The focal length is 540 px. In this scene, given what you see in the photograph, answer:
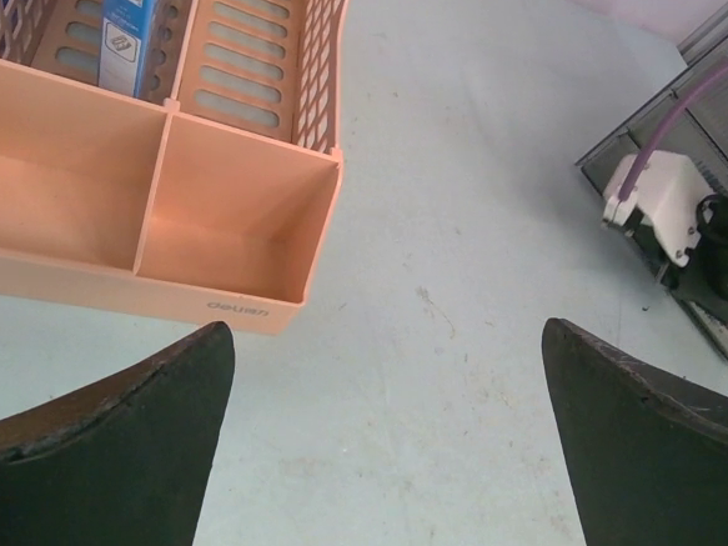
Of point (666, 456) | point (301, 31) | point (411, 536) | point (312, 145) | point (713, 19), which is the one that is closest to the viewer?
point (666, 456)

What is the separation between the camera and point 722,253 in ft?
1.17

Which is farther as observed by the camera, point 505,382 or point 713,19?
point 713,19

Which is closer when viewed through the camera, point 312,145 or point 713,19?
point 312,145

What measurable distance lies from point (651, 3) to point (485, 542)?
777 millimetres

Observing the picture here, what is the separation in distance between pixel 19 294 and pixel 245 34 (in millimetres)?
251

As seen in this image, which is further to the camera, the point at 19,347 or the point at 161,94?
the point at 161,94

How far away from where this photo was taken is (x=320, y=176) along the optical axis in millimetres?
282

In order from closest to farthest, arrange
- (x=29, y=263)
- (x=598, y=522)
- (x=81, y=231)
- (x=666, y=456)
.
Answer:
(x=666, y=456), (x=598, y=522), (x=29, y=263), (x=81, y=231)

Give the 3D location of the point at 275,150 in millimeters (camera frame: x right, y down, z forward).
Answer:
(-43, -60, 263)

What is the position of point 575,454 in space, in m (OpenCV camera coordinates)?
(0.049, 0.042, 0.121)

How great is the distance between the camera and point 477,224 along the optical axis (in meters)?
0.43

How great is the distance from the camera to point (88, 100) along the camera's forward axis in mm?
234

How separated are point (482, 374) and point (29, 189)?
0.930 ft

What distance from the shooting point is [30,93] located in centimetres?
23.0

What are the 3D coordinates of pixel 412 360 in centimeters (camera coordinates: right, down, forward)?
(3.2, 5.6, 34.4)

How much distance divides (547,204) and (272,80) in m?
0.26

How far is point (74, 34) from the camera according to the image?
1.116 ft

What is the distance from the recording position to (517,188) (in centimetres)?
47.2

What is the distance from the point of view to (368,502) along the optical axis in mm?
292

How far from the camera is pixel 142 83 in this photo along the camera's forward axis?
0.797 ft

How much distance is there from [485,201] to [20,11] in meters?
0.33

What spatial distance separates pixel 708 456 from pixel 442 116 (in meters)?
0.43
